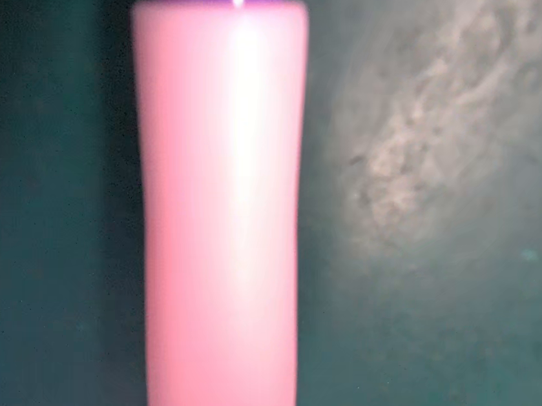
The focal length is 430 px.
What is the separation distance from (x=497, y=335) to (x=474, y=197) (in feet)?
0.101

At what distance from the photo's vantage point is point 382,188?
0.067 metres

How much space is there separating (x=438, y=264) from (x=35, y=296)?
68mm

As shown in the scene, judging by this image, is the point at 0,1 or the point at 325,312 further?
the point at 325,312

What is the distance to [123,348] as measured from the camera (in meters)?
0.077

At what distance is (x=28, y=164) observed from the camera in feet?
0.197

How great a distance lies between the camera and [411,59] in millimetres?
59

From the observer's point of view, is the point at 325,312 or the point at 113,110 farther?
the point at 325,312

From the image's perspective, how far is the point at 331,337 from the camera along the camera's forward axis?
8.1 cm

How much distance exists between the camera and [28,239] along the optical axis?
6.5 cm

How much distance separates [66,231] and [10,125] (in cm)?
1.6

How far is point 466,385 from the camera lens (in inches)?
3.55

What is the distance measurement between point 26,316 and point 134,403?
0.092 feet

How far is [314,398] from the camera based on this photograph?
3.47 inches

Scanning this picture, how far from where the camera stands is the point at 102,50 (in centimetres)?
5.5

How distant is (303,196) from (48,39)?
0.040m

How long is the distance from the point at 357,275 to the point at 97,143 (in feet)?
0.150

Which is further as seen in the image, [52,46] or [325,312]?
[325,312]

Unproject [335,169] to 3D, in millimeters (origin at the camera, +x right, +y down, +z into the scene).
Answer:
(9, -4, 65)

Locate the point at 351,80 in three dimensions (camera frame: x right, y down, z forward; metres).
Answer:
(0.010, -0.014, 0.059)

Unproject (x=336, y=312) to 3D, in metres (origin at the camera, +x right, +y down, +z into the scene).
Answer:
(0.011, 0.019, 0.078)
